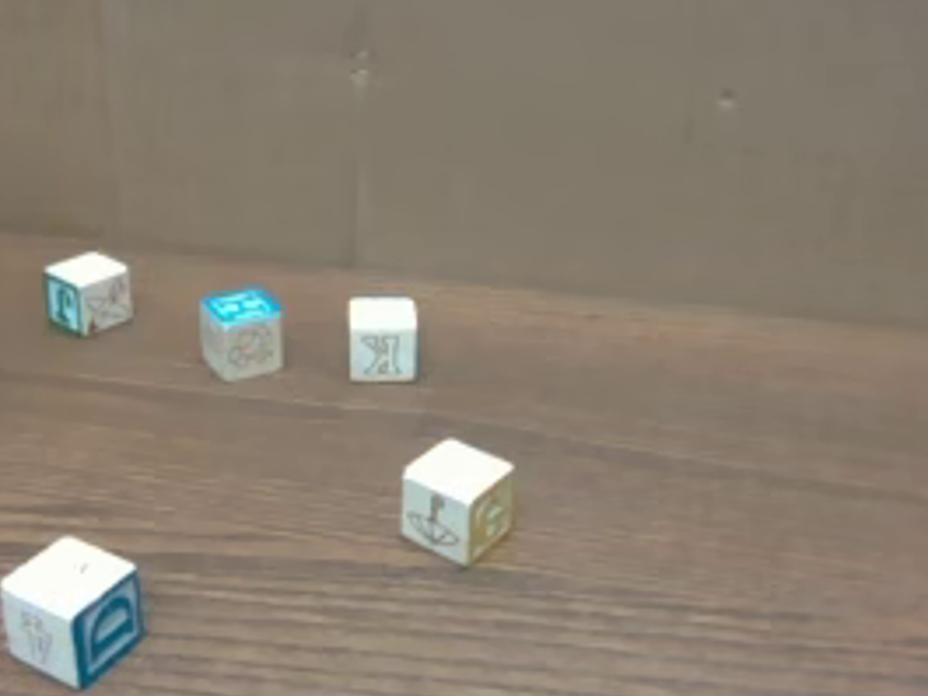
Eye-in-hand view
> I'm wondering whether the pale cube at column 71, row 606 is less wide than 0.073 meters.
Yes
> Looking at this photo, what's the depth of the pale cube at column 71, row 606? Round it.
34 centimeters
